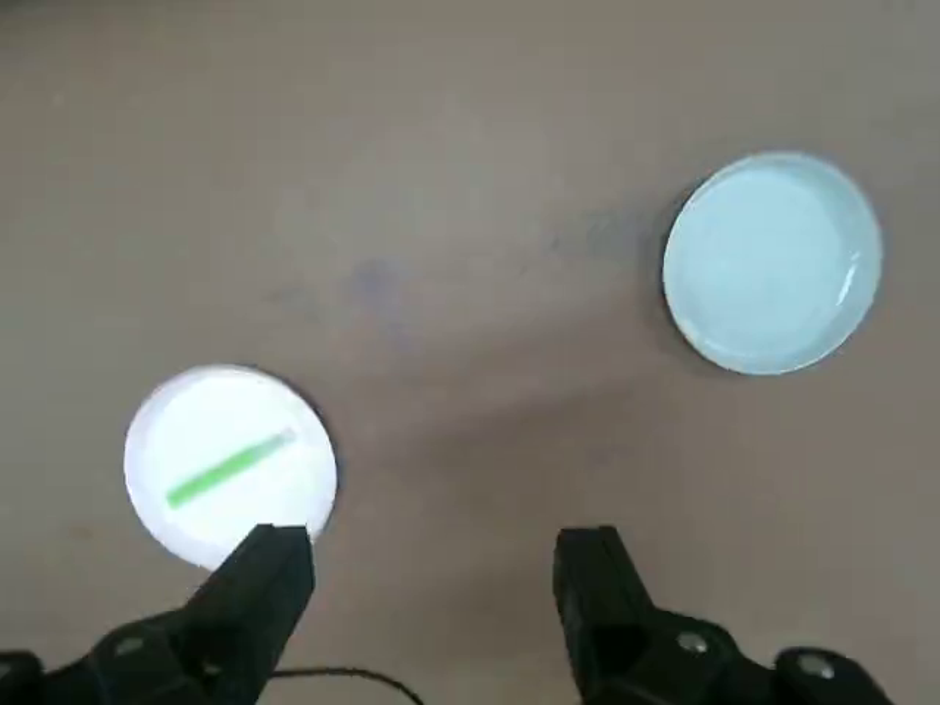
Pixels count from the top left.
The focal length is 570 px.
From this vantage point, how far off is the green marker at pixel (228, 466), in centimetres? roughly 50.4 centimetres
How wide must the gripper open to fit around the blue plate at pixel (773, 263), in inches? roughly 7.5 inches
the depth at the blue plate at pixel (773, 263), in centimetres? roughly 49.0 centimetres
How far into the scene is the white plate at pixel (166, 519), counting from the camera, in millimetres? roughly 508 millimetres
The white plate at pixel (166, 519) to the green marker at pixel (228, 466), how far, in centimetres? roughly 7.6 centimetres
